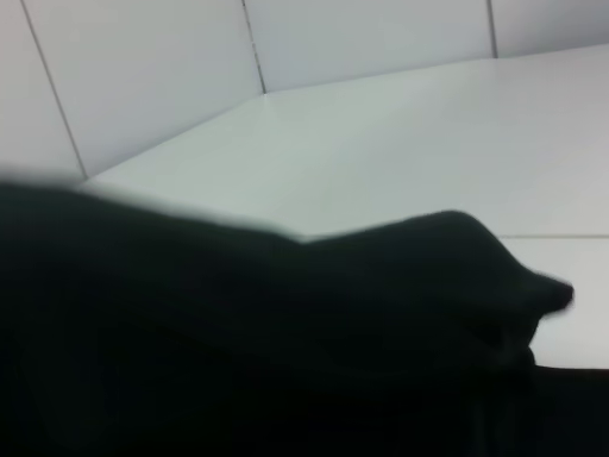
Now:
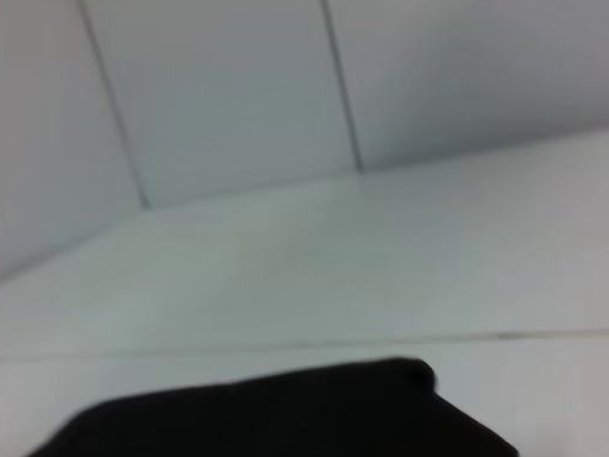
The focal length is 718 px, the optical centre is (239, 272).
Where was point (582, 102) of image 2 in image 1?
out of view
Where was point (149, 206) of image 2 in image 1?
[267, 92]
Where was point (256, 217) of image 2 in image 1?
[376, 109]
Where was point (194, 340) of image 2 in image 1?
[304, 232]
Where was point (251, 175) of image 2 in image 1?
[375, 63]
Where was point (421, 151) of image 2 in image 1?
[565, 43]
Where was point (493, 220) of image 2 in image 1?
out of view
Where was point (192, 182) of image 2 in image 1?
[312, 69]
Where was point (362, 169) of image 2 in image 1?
[496, 61]
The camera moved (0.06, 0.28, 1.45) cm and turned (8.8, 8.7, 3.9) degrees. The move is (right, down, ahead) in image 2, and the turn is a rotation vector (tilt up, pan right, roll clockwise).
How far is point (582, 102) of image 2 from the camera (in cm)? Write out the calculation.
Match in image 1: out of view, so can't triangulate
Depth by eye ≈ 89.1 cm
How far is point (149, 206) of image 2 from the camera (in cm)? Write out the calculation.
Match in image 1: (267, 92)
Lens distortion: small
With the camera's turn undone = (267, 92) rotated by (-8.8, -8.7, -3.9) degrees = (150, 207)
Shift in x = 150 − 149 = 1 px, too small to triangulate
Depth by eye ≈ 127.6 cm
